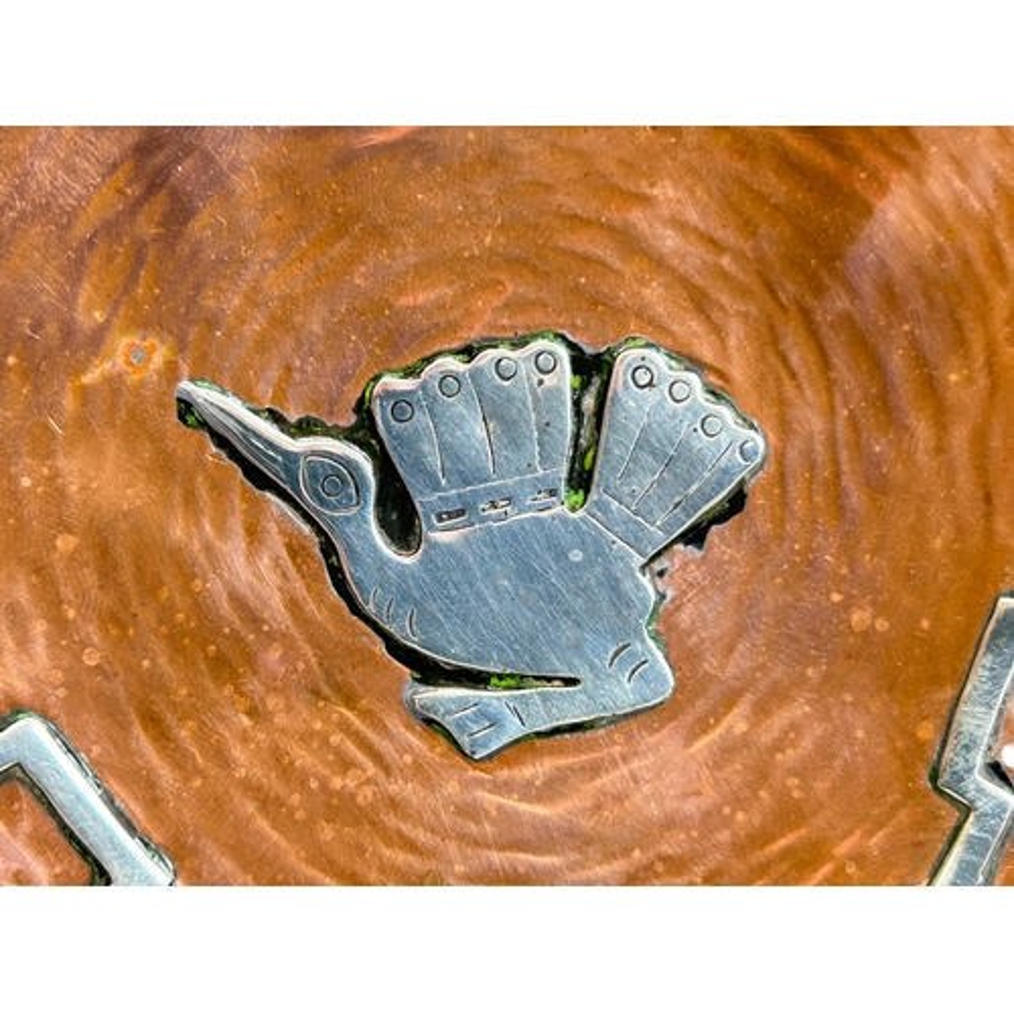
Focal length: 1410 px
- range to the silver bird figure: 99 millimeters
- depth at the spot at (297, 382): 99 millimeters
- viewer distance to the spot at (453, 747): 101 millimeters
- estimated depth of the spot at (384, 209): 98 millimeters
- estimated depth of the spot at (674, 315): 98 millimeters
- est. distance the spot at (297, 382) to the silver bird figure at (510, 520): 18 millimeters
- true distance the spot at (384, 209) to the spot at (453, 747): 38 millimeters
